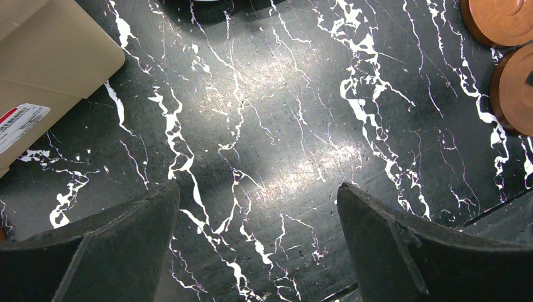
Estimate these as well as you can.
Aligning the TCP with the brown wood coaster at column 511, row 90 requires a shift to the right.
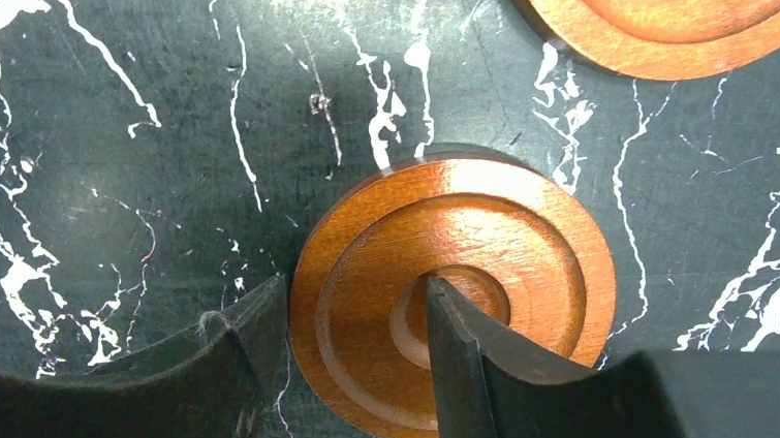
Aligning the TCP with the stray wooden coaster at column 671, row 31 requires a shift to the right.
